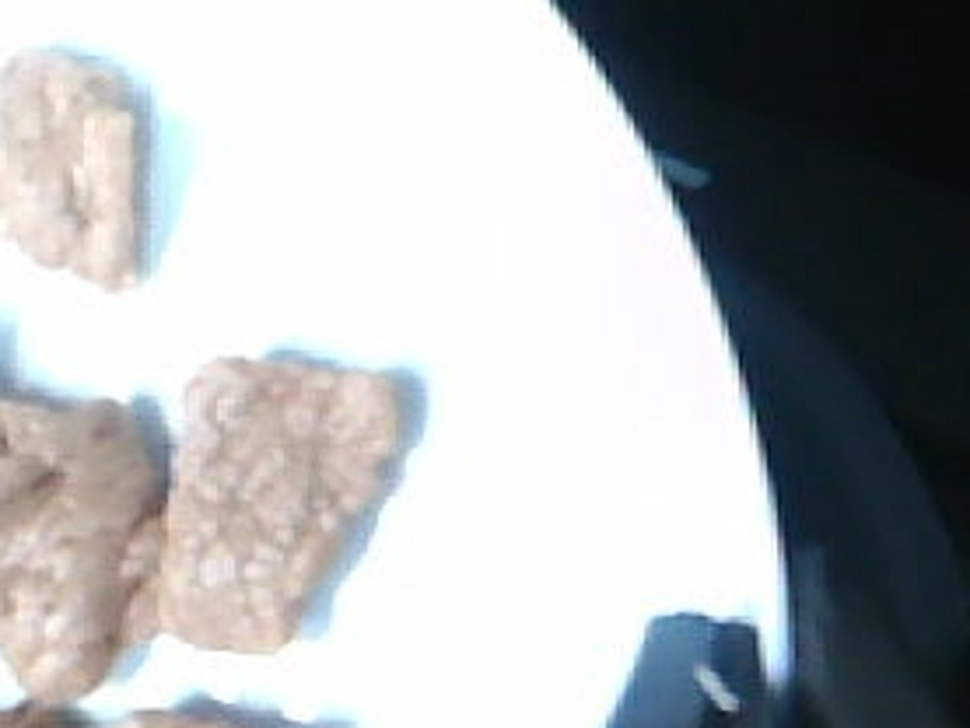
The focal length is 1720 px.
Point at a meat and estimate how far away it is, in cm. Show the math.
Location: (285, 449)
Edges: (254, 651), (303, 365)
Size in the image = √((303 − 254)² + (651 − 365)²) = 290 px
Physical size ≈ 2.5 cm
Distance = focal length × physical size ÷ size in the image = 1720 × 2.5 ÷ 290 = 14.8 cm
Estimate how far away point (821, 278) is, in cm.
19.3
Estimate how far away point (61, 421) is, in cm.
16.4
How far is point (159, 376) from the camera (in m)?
0.164
